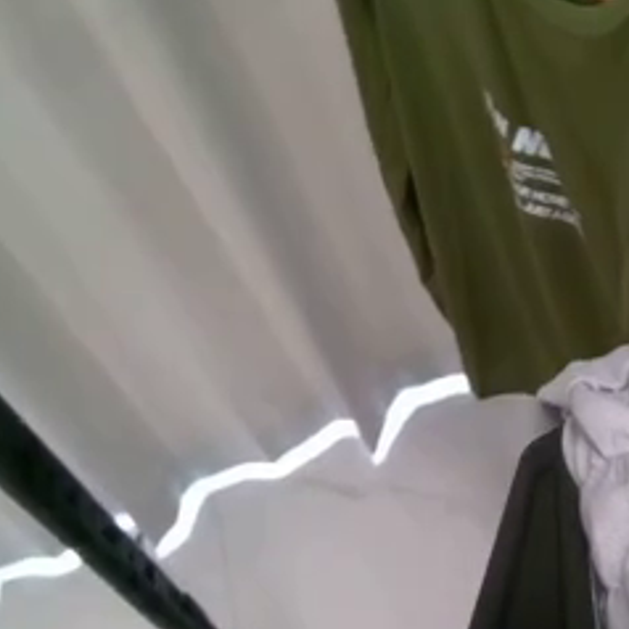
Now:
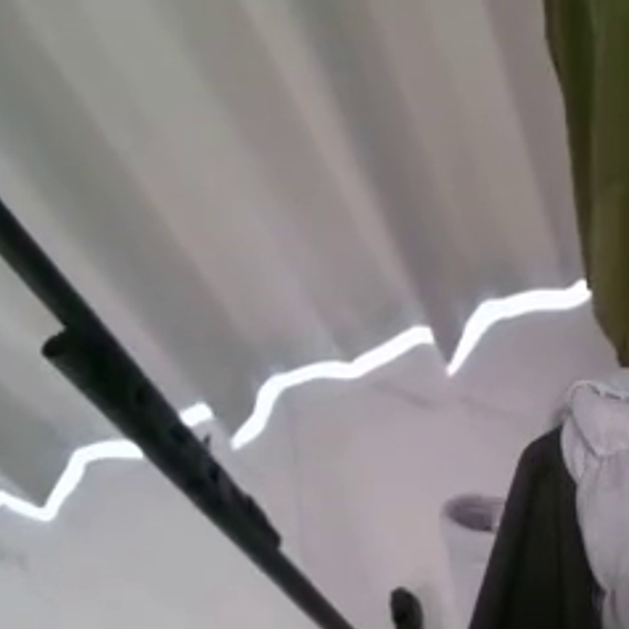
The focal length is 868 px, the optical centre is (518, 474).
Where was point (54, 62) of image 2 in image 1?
out of view
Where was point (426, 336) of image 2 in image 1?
[350, 429]
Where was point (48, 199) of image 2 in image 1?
out of view
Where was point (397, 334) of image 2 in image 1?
[319, 429]
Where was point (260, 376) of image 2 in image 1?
[183, 483]
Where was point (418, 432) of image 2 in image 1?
[348, 522]
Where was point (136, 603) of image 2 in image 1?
out of view
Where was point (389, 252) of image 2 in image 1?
[306, 348]
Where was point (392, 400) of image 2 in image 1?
[319, 493]
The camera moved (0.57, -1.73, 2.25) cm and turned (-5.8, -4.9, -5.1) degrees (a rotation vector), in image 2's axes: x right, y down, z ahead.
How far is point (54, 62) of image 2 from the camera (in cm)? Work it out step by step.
In image 1: out of view, so can't triangulate
Depth by eye ≈ 105.3 cm
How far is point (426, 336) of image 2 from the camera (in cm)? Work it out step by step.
In image 1: (350, 429)
Lens distortion: small
With the camera's turn undone = (350, 429) rotated by (5.8, 4.9, 5.1) degrees = (433, 330)
Parallax in x = 433 - 426 = 7 px, too small to triangulate
Depth by eye ≈ 152.5 cm
